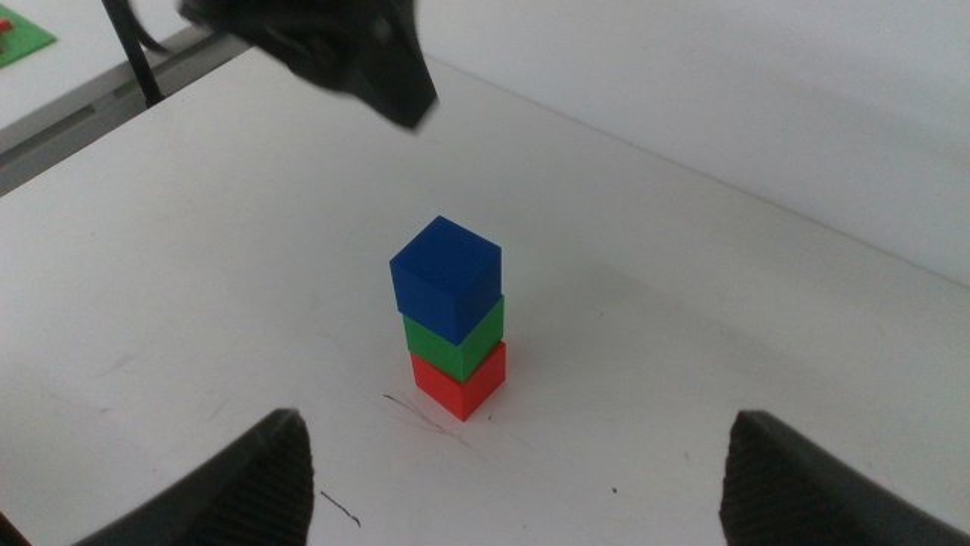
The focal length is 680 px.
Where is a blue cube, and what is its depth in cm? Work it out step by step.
Pixel: (446, 267)
Endpoints: (400, 251), (493, 305)
Apparent span = √((493 − 400)² + (305 − 251)²) = 108 px
Actual span ≈ 7.0 cm
Distance from the camera = focal length × actual span ÷ apparent span = 680 × 7.0 ÷ 108 = 44.1 cm
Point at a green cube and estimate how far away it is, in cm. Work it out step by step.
Pixel: (456, 358)
Endpoints: (415, 353), (501, 335)
Apparent span = √((501 − 415)² + (353 − 335)²) = 88 px
Actual span ≈ 6.2 cm
Distance from the camera = focal length × actual span ÷ apparent span = 680 × 6.2 ÷ 88 = 47.9 cm
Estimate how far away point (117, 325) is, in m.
0.569
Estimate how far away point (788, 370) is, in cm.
53.8
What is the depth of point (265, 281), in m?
0.598
